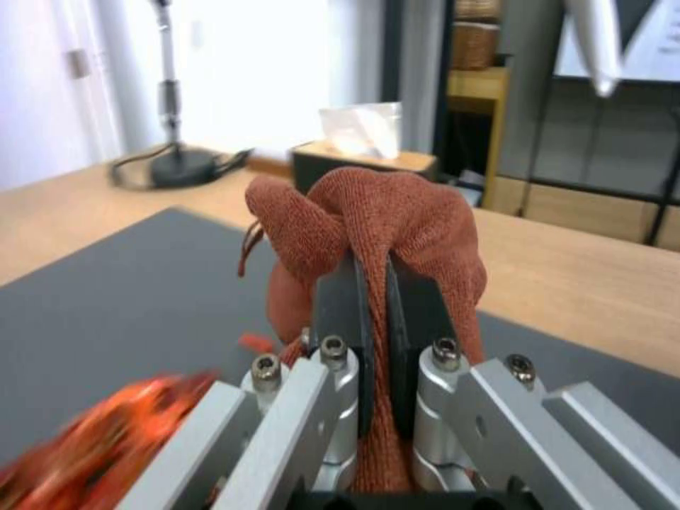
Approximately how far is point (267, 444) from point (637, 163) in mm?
2579

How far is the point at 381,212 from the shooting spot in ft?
0.450

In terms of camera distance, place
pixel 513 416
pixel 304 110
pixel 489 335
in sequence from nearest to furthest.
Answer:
pixel 513 416 → pixel 489 335 → pixel 304 110

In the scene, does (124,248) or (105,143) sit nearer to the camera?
(124,248)

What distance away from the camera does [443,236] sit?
0.137 meters

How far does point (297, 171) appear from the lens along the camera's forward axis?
556 millimetres

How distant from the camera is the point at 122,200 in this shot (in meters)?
0.645

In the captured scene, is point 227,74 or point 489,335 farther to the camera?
point 227,74

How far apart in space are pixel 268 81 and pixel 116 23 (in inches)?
19.67

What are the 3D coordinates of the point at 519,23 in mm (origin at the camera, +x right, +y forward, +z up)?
(1028, 1976, 1016)

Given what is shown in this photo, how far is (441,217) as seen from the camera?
141 mm

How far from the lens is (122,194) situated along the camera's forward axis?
0.670 meters

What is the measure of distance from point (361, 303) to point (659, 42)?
6.981ft

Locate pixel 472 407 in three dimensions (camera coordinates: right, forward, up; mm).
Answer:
(29, 77, -25)

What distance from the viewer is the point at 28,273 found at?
1.481ft

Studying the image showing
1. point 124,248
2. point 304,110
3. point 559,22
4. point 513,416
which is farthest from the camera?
point 559,22

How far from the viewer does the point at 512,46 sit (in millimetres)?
2034

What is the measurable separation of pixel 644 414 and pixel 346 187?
0.309 metres

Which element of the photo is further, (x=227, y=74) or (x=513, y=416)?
(x=227, y=74)

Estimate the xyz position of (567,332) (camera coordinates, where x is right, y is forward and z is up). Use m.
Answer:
(0.237, 0.361, -0.060)

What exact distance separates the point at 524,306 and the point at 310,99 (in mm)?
500

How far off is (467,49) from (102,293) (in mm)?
1918

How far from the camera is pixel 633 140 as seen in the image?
191.0 cm
